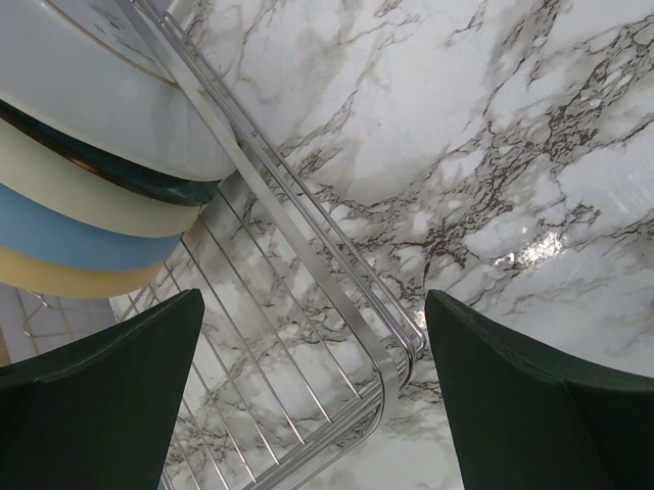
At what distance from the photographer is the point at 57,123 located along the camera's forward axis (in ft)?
0.537

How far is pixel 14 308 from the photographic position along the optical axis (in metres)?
0.405

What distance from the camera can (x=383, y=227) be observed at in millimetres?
269

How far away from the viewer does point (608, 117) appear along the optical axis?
0.662 ft

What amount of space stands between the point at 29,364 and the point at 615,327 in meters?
0.238

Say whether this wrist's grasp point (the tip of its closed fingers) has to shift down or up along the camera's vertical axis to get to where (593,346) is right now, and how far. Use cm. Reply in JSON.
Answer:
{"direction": "down", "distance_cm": 3.1}

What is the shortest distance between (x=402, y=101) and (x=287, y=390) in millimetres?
228

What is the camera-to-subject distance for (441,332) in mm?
132

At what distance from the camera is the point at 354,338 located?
0.920ft

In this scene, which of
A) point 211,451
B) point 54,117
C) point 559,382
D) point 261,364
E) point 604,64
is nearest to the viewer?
point 559,382

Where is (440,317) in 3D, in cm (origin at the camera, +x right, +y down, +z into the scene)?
(3.7, 2.3, 13.3)

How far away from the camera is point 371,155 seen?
27.4 cm

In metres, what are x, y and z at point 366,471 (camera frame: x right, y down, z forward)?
(0.025, 0.153, 0.274)

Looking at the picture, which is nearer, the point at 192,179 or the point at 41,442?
the point at 41,442

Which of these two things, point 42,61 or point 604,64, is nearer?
point 42,61

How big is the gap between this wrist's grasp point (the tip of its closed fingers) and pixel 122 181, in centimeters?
12.3

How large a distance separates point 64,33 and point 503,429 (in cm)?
22.7

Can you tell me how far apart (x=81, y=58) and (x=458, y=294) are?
23.1 cm

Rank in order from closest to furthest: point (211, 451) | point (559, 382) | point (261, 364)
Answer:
point (559, 382)
point (261, 364)
point (211, 451)

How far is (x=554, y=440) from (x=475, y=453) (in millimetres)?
42

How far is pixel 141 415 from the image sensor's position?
103 millimetres

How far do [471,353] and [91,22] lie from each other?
244mm

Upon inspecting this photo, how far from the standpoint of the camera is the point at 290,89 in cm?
31.3

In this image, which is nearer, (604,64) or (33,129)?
(33,129)

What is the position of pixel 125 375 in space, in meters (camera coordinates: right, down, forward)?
(-0.049, 0.030, 0.095)

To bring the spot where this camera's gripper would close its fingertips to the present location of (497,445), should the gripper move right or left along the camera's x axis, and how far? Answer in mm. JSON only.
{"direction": "right", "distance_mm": 44}

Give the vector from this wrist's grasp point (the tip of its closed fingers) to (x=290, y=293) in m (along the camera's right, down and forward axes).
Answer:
(-0.023, 0.014, 0.152)
